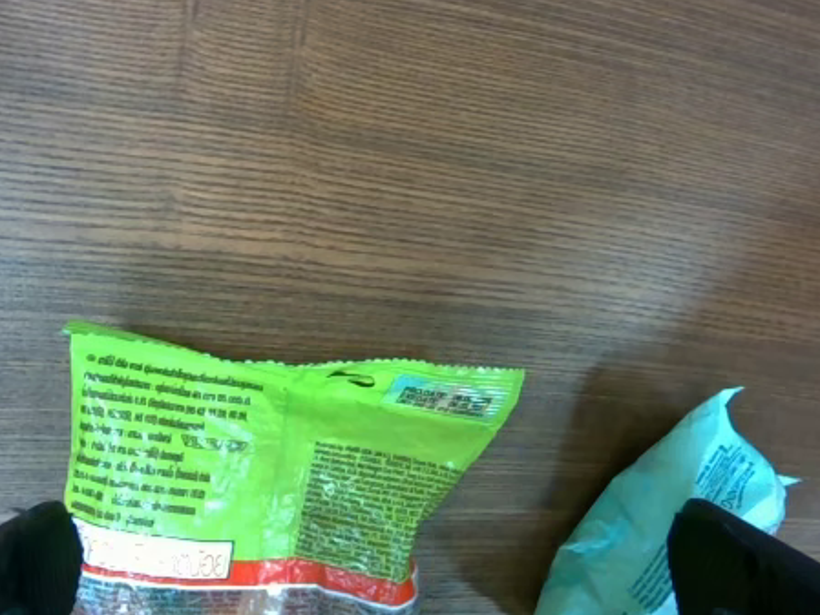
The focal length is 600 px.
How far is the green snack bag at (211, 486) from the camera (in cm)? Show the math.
True size ≈ 11.9 cm
Edge pixels: (68, 485), (450, 489)
Size in the image = √((450 − 68)² + (489 − 485)²) = 382 px
Depth = focal length × true size ÷ size in the image = 600 × 11.9 ÷ 382 = 18.7 cm
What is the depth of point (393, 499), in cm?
18.6
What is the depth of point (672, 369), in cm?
25.2
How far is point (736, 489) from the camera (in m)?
0.214
